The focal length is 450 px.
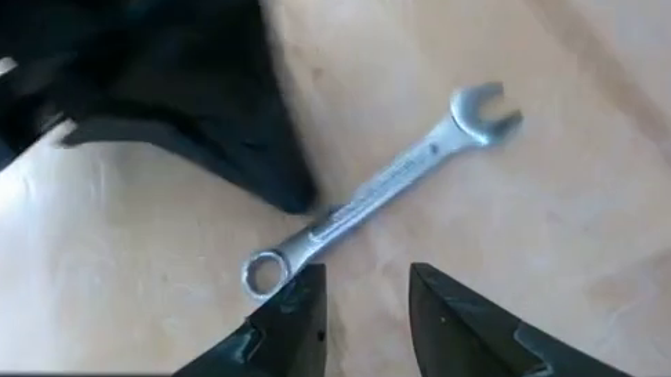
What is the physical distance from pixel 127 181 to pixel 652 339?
7.52 inches

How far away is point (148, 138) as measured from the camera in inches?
5.59

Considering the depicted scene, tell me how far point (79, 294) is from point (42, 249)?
30 mm

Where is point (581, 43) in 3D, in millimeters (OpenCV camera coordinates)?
(90, -53, 169)

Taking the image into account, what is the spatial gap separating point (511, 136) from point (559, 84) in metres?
0.027

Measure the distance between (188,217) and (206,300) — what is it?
0.034m

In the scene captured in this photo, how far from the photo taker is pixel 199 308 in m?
0.157

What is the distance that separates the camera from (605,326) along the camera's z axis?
5.09 inches

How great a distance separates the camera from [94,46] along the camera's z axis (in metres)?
0.120

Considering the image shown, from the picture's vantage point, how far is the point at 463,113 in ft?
0.548

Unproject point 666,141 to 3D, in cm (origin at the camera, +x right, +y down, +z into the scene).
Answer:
(10.7, -1.5, 14.8)

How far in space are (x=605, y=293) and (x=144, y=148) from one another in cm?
17.8

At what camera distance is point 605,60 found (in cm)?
16.4

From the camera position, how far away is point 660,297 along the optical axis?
0.130 metres

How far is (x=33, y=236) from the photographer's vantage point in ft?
0.608

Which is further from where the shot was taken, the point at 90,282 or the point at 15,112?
the point at 90,282

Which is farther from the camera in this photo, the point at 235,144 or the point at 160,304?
the point at 160,304

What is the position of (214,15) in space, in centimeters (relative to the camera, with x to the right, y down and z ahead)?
(-3.5, -5.0, 13.1)

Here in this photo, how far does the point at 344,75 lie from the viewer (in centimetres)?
18.6

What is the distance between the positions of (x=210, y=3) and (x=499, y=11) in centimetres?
11.5
